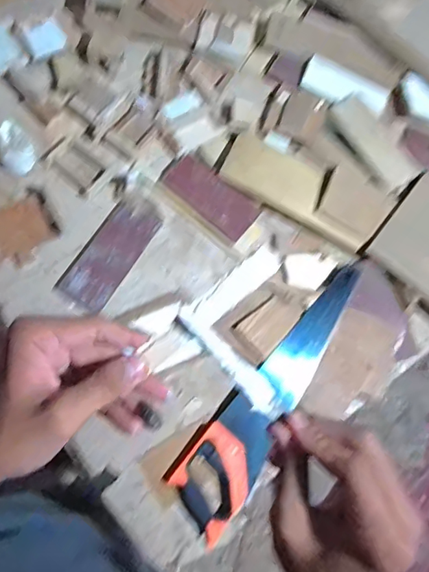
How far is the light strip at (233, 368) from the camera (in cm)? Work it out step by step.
Edge pixels: (181, 307), (282, 416)
True size ≈ 9.5 cm
Size in the image = sqrt((282 - 181)^2 + (416 - 307)^2) = 149 px
Focal length ≈ 490 px
Distance from the camera = focal length * true size / size in the image = 490 * 9.5 / 149 = 31.2 cm
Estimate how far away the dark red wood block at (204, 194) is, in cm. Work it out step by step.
Edge pixels: (172, 162), (249, 227)
True size ≈ 20.4 cm
Size in the image = sqrt((249 - 172)^2 + (227 - 162)^2) = 101 px
Distance from the camera = focal length * true size / size in the image = 490 * 20.4 / 101 = 99.0 cm
